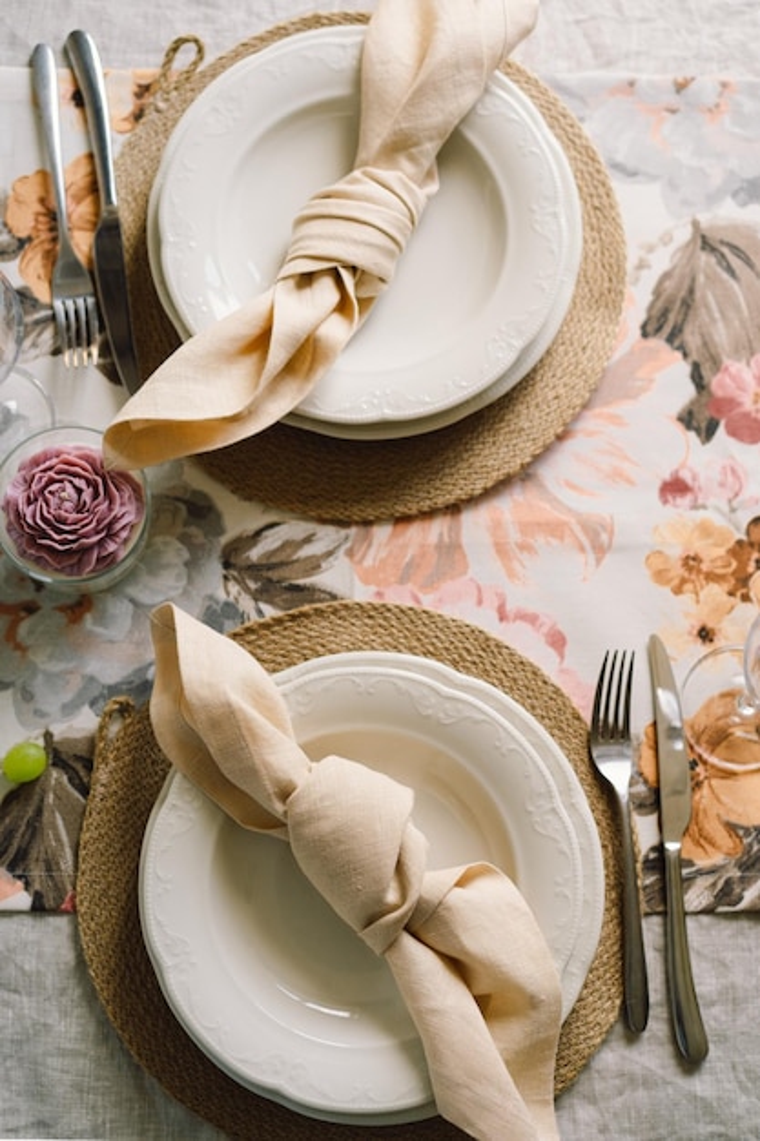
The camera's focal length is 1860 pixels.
Depth estimate for the silver fork at 618,779, please. (in inches) Use a full sentence.
In camera coordinates, the silver fork at 618,779 has a depth of 39.3 inches.
Tell me the distance from the viewpoint to pixel 420,487. (in inches) Use a full sentence.
The distance between the lens and pixel 420,487 is 40.7 inches.
Estimate how far from the lens the silver knife at 671,850 is. (in inches) Use a full sentence.
The camera is separated from the silver knife at 671,850 by 39.2 inches.
What depth does the camera see the beige linen napkin at 376,881 at, in inches? Use a full sentence.
From the viewpoint of this photo, the beige linen napkin at 376,881 is 36.1 inches away.
Is pixel 545,57 or is the second white plate at 297,943 the farther one from the camera? Use a full sentence.
Looking at pixel 545,57 and the second white plate at 297,943, the one further back is pixel 545,57.
how far between the second white plate at 297,943 and the beige linen napkin at 376,881
(in inches) Use a full sentence.
Measured point to point, the second white plate at 297,943 and the beige linen napkin at 376,881 are 3.0 inches apart.
